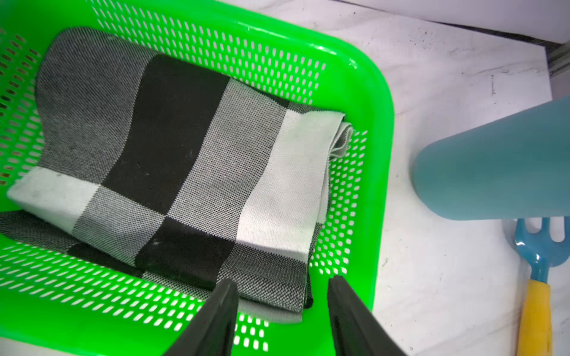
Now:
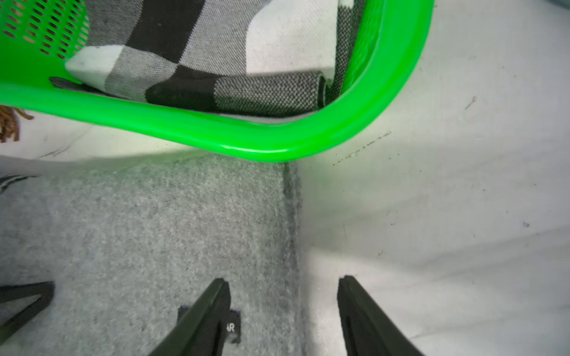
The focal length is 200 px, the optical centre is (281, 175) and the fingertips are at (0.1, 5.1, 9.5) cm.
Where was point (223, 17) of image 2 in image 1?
[216, 179]
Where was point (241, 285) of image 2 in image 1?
out of view
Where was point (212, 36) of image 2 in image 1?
[205, 198]
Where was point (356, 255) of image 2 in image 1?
out of view
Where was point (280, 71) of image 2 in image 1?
[266, 247]
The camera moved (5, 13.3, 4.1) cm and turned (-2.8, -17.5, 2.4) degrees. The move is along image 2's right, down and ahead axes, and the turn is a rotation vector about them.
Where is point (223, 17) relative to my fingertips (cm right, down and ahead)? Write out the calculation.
Match in image 1: (216, 179)
Lens distortion: small
Corrected for the turn = (216, 179) rotated by (2.8, 17.5, -2.4) degrees = (279, 171)
Parallax in y = 171 - 17 = 154 px
Pixels from centre = 171 - 175 = -4 px
Depth = (focal length × move down - pixels from centre × move ahead) / parallax = (200 × 13.3 - (-4) × 4.1) / 154 = (2660 - (-16.4)) / 154 = 2676.4 / 154 = 17.4 cm
Right of the camera ≈ -5.1 cm
Down from the camera ≈ -12.9 cm
From the fingertips = (right, down, depth) - fingertips = (-5.1, -12.9, 17.4) - (0.1, 5.1, 9.5) = (-5.2, -18.0, 7.9) cm
Would closing now pinch that exact spot? no
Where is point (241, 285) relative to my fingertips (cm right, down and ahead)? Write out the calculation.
Match in image 1: out of view, so can't triangulate
Estimated depth ≈ 16.9 cm
Right of the camera ≈ -3.4 cm
Down from the camera ≈ 8.7 cm
From the fingertips = (right, down, depth) - fingertips = (-3.4, 8.7, 16.9) - (0.1, 5.1, 9.5) = (-3.5, 3.6, 7.4) cm
Would closing now pinch that exact spot? no
